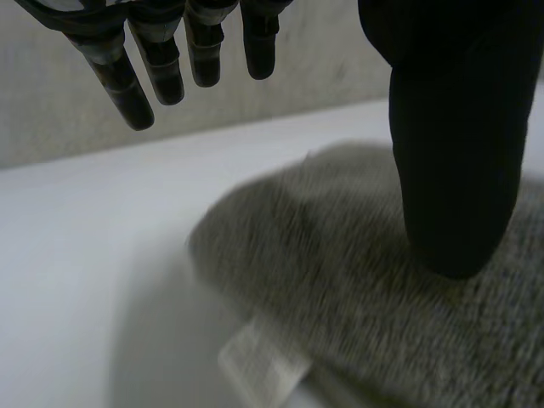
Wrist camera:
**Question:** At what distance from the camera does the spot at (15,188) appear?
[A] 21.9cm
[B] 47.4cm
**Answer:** B

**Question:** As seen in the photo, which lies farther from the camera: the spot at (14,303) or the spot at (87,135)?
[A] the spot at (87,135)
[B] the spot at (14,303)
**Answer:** A

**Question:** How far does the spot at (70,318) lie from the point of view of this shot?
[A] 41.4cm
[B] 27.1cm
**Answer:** B

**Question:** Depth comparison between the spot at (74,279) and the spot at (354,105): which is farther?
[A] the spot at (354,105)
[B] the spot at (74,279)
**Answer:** A

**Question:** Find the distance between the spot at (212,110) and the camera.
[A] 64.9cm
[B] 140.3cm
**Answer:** A

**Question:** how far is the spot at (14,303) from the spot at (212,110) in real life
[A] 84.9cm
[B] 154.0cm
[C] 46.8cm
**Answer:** C

